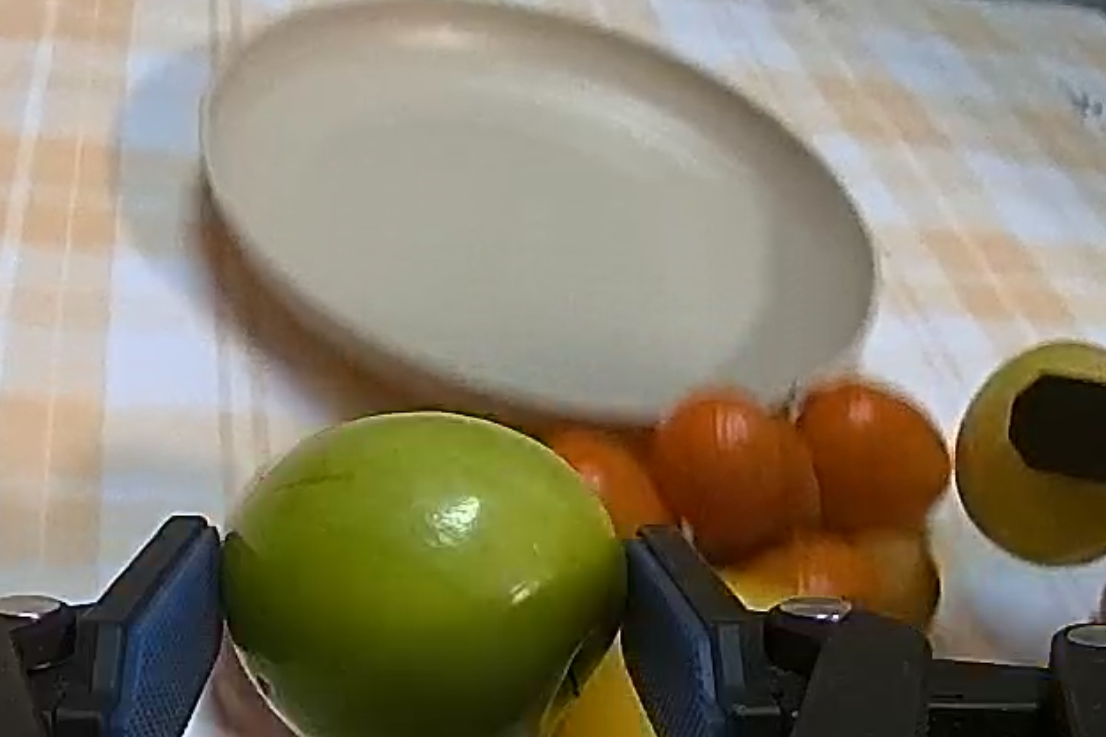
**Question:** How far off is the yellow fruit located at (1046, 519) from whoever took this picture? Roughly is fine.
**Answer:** I'd estimate 9 inches.

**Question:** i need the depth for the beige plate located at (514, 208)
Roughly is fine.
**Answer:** Depth: 15 inches.

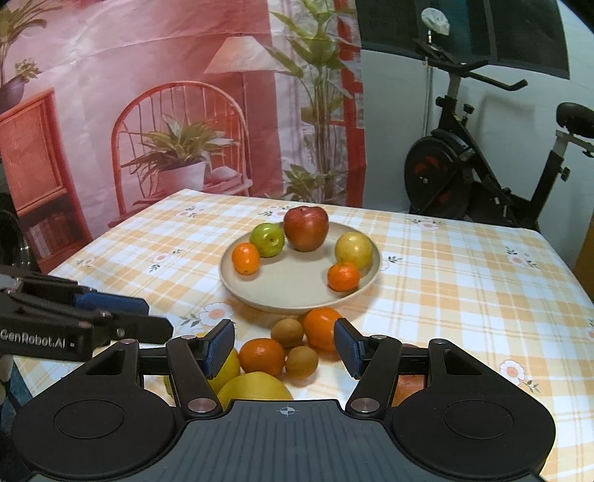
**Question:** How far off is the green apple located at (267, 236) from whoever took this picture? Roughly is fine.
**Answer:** I'd estimate 14 inches.

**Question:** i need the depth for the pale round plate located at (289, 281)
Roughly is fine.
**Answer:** Depth: 13 inches.

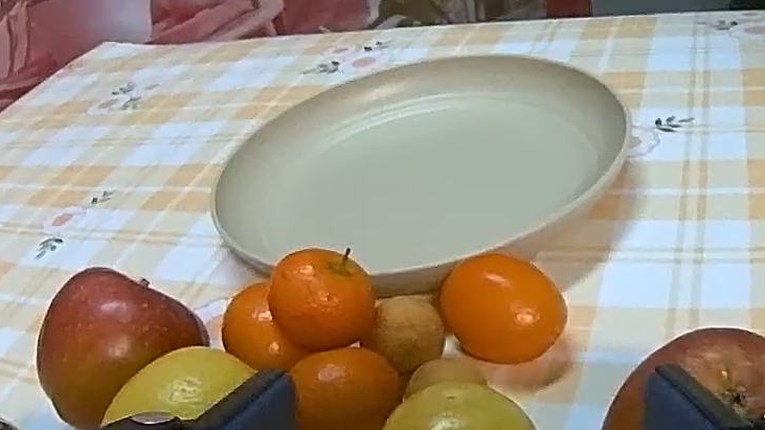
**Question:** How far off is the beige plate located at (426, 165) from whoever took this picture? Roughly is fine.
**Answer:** I'd estimate 15 inches.

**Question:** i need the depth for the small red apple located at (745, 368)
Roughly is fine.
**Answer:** Depth: 7 inches.

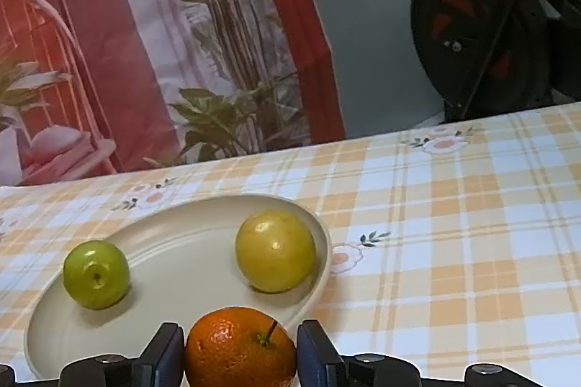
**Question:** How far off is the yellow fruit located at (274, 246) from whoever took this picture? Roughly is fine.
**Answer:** I'd estimate 12 inches.

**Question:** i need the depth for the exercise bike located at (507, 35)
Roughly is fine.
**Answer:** Depth: 44 inches.

